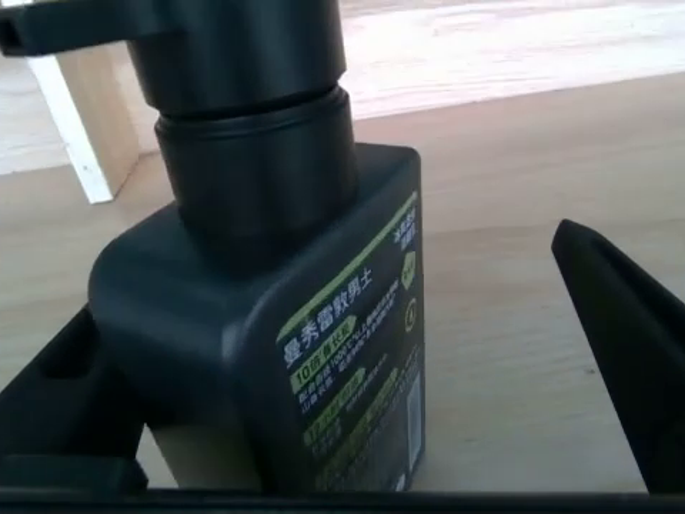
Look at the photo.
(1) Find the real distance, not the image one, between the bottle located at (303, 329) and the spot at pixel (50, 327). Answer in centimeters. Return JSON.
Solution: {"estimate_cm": 23.2}
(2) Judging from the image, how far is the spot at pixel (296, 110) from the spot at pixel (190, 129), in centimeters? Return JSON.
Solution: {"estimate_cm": 1.6}
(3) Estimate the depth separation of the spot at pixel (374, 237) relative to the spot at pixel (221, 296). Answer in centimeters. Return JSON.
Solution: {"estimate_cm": 2.4}
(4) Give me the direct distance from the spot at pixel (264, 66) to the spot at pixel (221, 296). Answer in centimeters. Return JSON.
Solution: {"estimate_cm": 3.3}
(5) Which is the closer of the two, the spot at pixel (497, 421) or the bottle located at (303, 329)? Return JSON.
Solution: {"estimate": "bottle located at (303, 329)"}
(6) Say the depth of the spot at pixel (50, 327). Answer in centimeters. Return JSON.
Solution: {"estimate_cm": 25.0}
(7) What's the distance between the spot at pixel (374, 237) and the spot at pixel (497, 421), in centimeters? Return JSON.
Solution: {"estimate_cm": 12.2}
